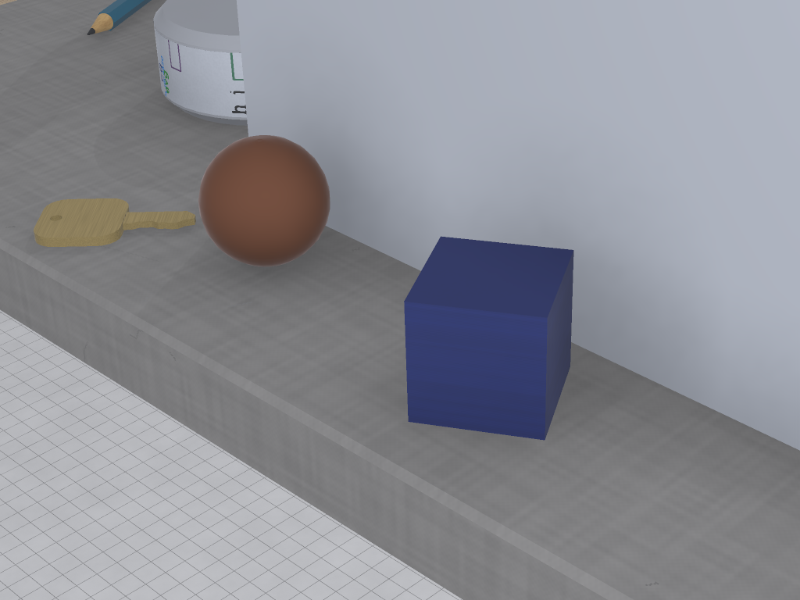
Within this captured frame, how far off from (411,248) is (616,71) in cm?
10.8

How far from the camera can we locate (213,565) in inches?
69.62

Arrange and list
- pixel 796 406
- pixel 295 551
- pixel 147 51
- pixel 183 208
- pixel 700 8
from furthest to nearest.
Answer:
pixel 295 551 > pixel 147 51 > pixel 183 208 > pixel 796 406 > pixel 700 8

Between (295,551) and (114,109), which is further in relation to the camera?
(295,551)

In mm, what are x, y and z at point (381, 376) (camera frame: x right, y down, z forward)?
(-5, 21, 402)

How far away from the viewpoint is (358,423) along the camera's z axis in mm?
382

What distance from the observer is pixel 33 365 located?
7.133ft

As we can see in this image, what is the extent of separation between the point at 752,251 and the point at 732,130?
3.0cm

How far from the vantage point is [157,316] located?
433mm

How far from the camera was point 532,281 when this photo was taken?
1.218 feet

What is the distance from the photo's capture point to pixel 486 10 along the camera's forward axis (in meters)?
0.391

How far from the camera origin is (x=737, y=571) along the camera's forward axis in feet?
1.075

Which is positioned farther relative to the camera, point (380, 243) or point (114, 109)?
point (114, 109)

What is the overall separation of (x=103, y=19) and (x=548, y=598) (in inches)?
15.50

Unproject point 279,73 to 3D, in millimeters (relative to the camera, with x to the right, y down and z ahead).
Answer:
(-38, -71, 470)

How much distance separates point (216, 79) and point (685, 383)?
0.235 meters

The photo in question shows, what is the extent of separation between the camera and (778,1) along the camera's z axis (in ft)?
1.062
